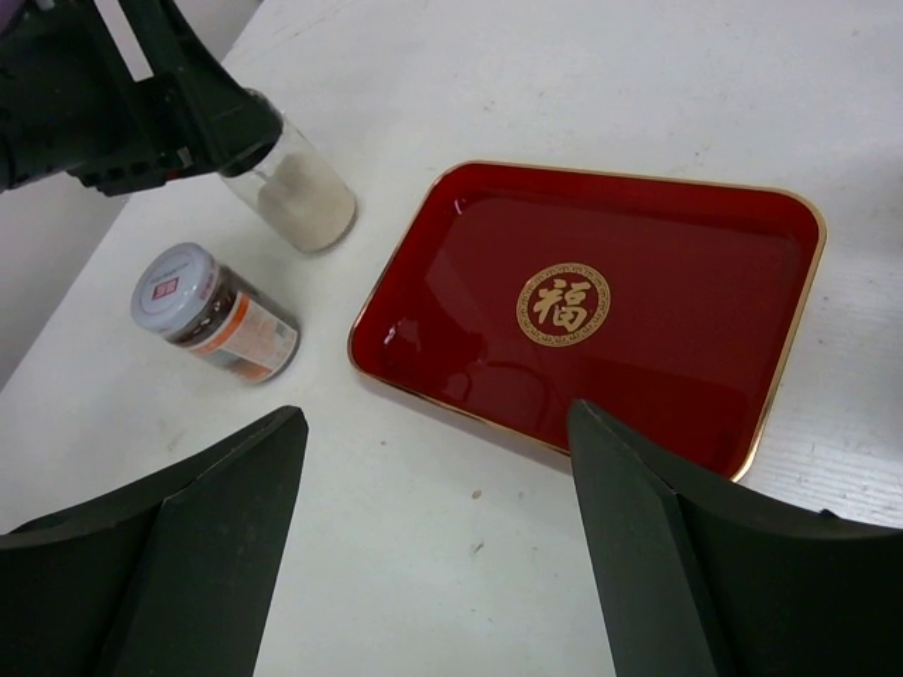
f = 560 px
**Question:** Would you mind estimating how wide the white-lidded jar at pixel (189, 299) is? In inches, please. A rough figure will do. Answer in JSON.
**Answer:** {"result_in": 2}

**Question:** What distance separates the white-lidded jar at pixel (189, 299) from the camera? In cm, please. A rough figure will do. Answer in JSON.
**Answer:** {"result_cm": 33}

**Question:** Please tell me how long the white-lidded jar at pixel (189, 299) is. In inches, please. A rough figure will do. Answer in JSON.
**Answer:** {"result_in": 4}

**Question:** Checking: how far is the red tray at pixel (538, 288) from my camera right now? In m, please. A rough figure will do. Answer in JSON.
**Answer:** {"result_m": 0.34}

